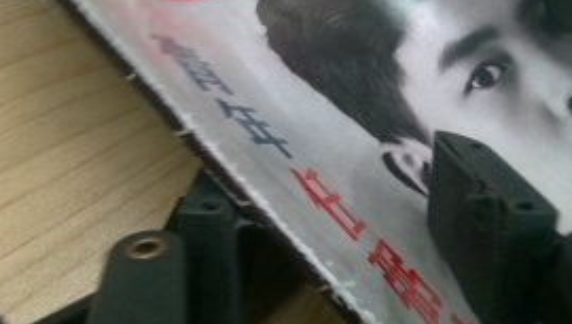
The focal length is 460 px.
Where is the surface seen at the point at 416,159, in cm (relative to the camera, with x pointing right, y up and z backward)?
(3.0, 0.1, -10.4)

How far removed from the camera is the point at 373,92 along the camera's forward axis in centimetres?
11.4

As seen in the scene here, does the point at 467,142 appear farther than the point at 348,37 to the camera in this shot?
No

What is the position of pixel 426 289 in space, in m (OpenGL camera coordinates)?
(0.027, -0.024, -0.087)

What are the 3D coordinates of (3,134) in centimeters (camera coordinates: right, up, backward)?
(-6.7, 0.7, -10.9)

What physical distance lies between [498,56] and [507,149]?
0.032 metres

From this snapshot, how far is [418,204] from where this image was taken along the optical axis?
0.324 ft

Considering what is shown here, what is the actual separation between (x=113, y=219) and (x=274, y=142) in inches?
1.60

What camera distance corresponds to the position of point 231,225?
0.229 feet

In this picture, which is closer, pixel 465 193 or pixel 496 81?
pixel 465 193

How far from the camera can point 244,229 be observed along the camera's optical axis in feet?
0.237

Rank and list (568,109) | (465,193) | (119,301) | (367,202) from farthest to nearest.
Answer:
(568,109), (367,202), (465,193), (119,301)

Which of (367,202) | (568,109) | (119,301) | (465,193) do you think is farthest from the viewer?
(568,109)

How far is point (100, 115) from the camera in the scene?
116 mm

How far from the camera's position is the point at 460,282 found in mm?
80

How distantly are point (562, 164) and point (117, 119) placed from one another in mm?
111

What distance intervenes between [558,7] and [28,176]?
13.8 cm

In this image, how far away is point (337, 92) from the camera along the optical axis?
0.369 ft

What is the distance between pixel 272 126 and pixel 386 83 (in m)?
0.035

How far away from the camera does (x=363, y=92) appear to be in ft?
0.372

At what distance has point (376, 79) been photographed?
11.6 cm

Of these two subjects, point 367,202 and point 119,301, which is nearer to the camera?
point 119,301
